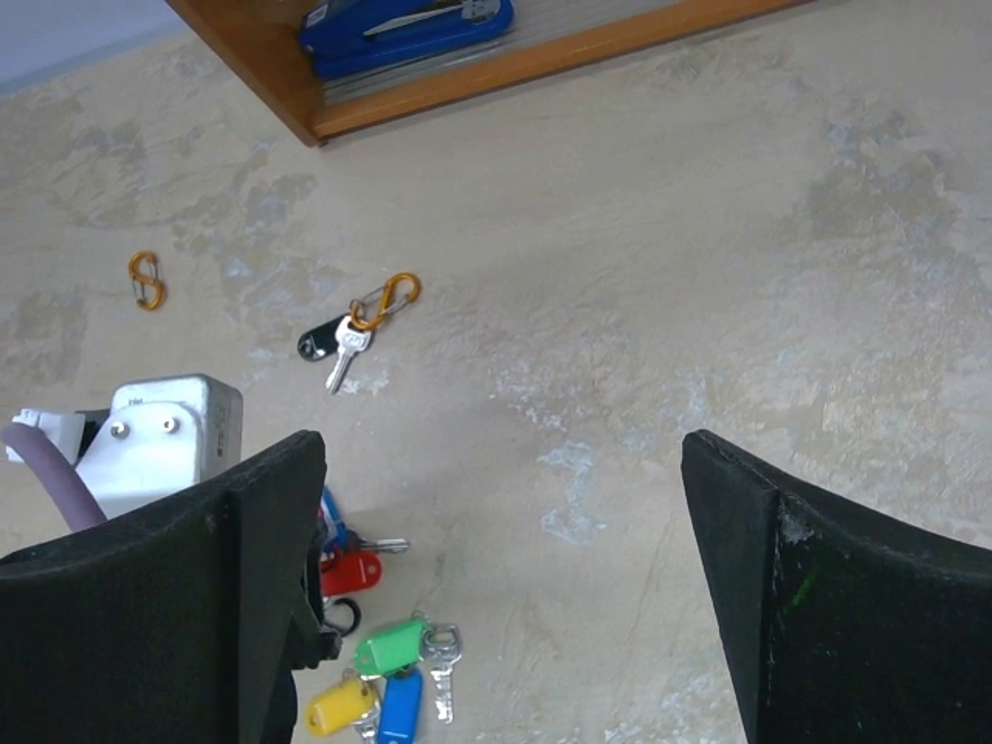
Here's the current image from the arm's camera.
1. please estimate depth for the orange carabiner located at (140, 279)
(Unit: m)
0.469 meters
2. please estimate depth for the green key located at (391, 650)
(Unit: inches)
13.9 inches
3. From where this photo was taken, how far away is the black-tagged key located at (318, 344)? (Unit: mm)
417 millimeters
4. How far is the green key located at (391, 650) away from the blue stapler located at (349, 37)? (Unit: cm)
41.2 centimeters
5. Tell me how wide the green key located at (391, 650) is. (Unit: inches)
0.9 inches
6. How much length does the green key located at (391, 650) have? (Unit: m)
0.042 meters
